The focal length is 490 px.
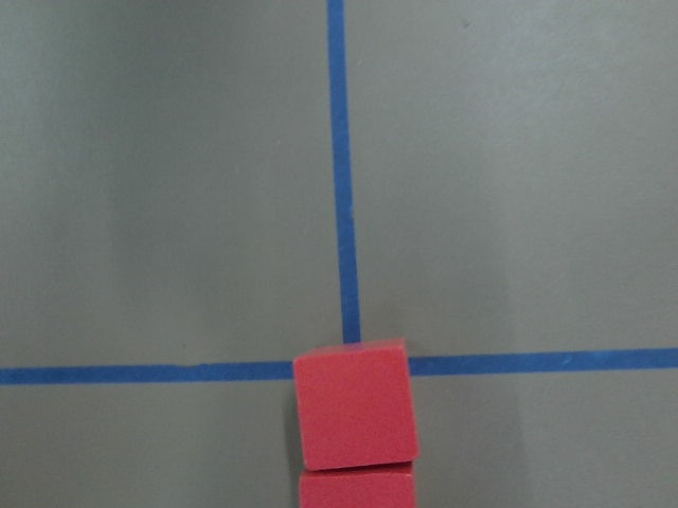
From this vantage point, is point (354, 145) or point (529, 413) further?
point (354, 145)

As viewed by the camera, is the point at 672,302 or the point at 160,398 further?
the point at 160,398

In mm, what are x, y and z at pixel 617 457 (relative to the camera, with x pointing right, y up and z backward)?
(139, -103, -243)

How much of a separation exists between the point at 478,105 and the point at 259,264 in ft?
0.50

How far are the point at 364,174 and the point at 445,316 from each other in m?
0.09

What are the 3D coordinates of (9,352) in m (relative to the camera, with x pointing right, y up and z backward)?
(-0.203, -0.062, -0.299)

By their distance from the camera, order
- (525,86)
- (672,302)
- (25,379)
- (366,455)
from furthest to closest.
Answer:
(25,379) → (525,86) → (672,302) → (366,455)

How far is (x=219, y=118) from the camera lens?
0.29 m

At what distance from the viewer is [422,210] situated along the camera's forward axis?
271mm

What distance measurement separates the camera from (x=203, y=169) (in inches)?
11.55

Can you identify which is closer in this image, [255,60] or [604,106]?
[604,106]

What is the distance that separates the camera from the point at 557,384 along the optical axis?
0.25 meters

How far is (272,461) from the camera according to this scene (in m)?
0.27

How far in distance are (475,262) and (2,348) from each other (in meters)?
0.29

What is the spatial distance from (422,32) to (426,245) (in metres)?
0.12

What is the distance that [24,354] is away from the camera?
0.976 ft

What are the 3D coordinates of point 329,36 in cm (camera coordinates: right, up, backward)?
(-0.5, 12.9, -29.1)

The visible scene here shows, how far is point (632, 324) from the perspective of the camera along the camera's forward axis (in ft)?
0.82

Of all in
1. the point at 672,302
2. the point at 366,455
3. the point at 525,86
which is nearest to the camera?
the point at 366,455

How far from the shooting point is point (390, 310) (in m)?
0.27

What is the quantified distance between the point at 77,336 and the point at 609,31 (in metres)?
0.35

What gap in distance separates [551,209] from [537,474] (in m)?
0.14

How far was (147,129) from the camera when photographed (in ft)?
0.99
